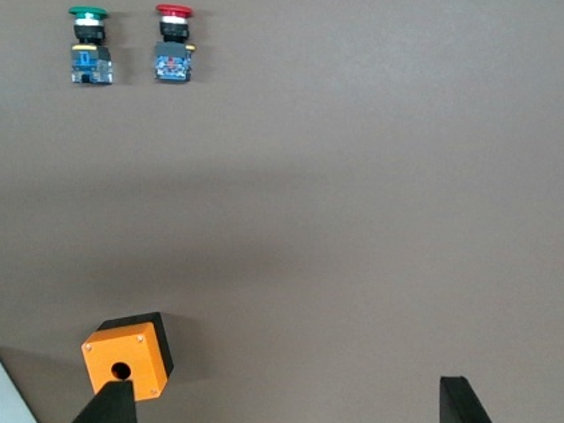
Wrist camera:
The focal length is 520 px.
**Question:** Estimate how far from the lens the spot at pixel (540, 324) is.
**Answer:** 24.6 in

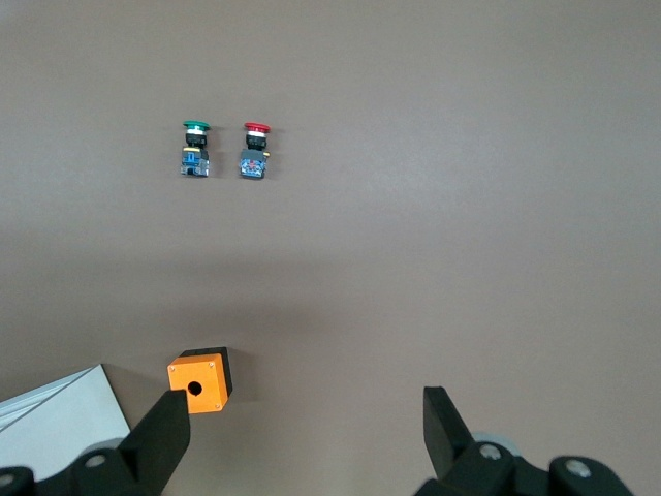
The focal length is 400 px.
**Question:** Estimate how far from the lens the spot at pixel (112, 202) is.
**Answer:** 24.6 in

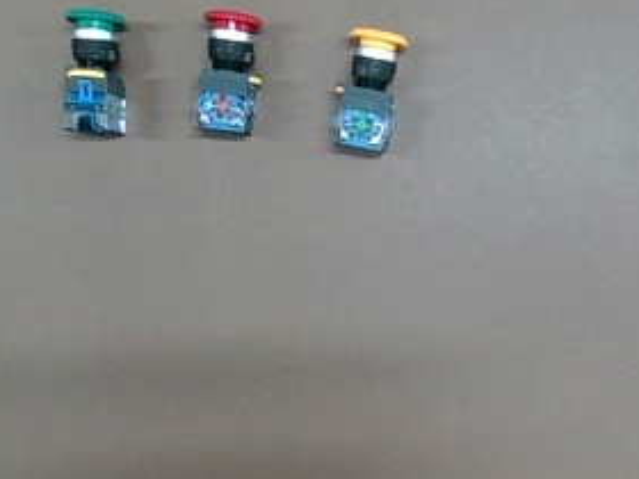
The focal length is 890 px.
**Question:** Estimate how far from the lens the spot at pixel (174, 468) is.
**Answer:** 25.0 in

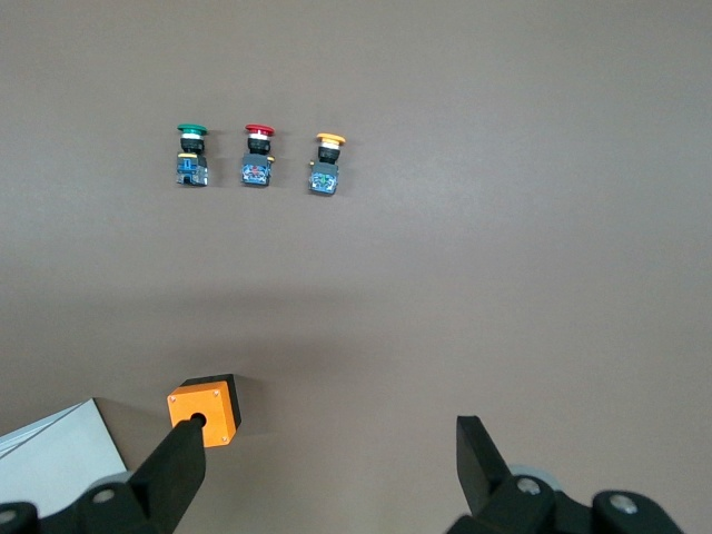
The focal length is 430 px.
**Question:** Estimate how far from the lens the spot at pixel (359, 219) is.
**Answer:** 24.0 in

